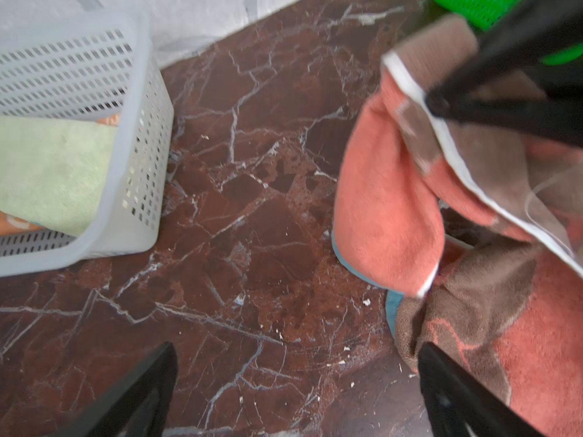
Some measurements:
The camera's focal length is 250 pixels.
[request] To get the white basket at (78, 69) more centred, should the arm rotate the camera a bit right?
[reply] no
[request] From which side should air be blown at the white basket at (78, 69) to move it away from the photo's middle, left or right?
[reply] right
